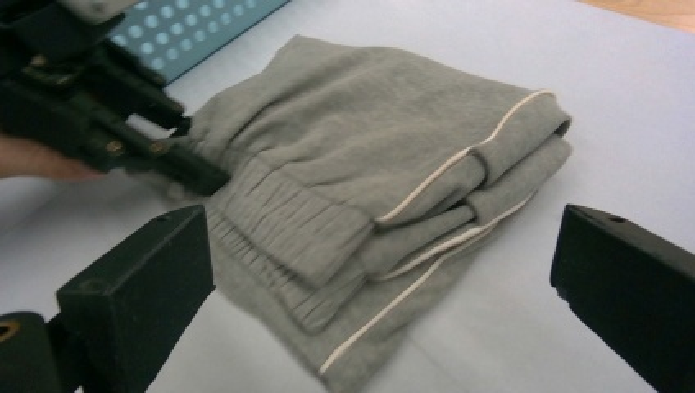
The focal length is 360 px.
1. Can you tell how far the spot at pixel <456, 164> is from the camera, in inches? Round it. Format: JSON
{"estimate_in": 7}
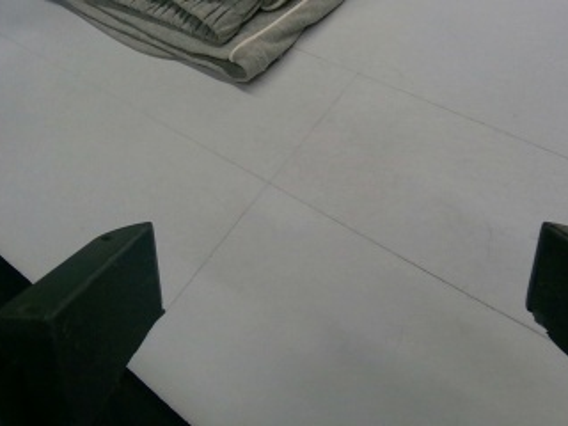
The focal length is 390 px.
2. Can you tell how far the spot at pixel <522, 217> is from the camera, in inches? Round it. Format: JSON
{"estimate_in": 7}
